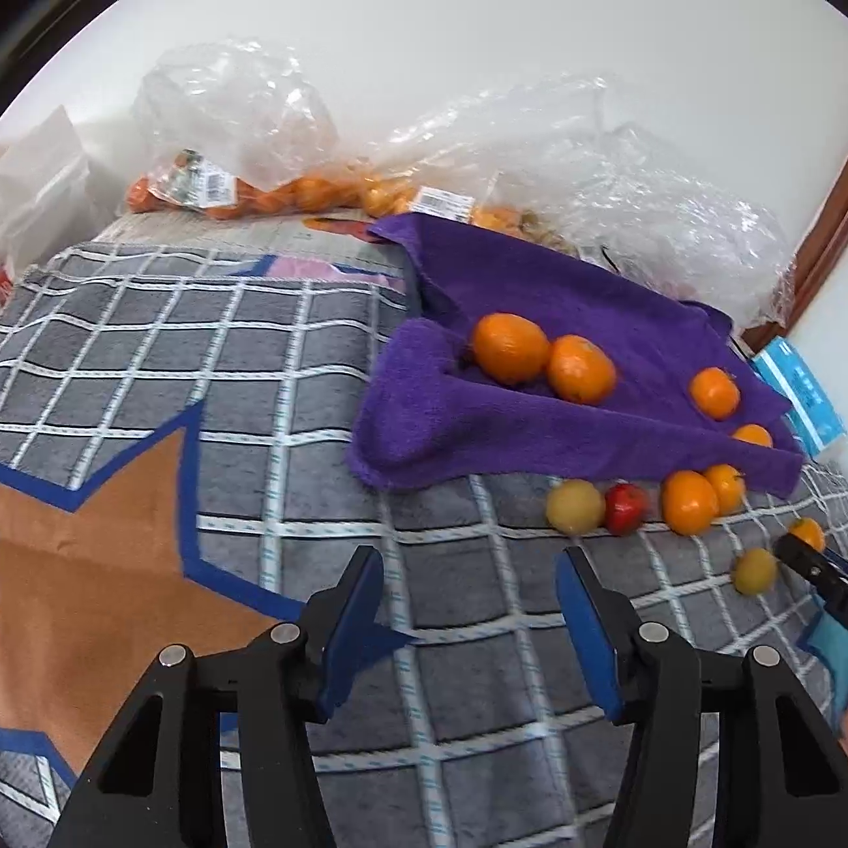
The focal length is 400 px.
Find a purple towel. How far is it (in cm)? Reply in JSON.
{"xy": [436, 419], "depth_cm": 14.3}
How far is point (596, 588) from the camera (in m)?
0.090
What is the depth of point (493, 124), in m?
0.291
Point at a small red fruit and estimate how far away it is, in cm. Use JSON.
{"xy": [627, 501], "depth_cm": 17.0}
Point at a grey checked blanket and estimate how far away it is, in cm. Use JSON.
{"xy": [471, 740], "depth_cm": 9.7}
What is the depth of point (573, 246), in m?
0.345
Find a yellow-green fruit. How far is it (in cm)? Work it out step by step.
Pixel: (573, 505)
Endpoints: (575, 479), (575, 535)
Size in pixels = 535 - 479 = 56 px
Actual size ≈ 2.3 cm
Distance = focal length × actual size / size in pixels = 400 × 2.3 / 56 = 16.4 cm
